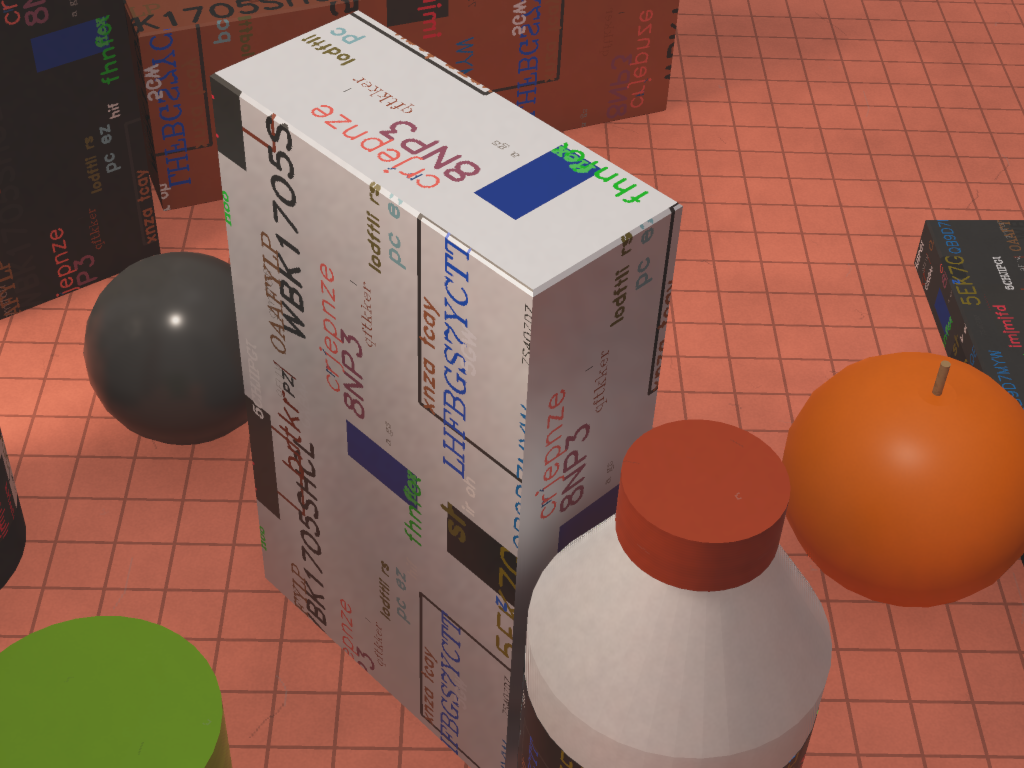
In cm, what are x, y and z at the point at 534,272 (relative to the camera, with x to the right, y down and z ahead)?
(0.4, -2.0, 28.1)

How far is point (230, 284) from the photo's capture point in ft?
1.467

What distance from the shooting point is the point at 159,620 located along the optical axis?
42.4 cm

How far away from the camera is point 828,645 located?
0.996 feet

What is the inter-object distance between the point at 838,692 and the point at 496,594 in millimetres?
123

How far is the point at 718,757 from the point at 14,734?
14.2 cm

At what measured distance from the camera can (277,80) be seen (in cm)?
32.3

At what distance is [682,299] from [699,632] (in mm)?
262

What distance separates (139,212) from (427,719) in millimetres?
212

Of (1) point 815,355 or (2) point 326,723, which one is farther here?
(1) point 815,355

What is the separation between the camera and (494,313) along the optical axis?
28.8cm

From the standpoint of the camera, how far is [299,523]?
1.313 ft

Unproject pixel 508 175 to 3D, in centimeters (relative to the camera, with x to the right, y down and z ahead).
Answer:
(-0.1, -4.0, 30.2)

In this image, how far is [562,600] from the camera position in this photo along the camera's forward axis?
298 mm

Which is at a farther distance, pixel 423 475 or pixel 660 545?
pixel 423 475

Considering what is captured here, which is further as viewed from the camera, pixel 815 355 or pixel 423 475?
pixel 815 355

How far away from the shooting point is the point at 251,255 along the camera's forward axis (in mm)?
349
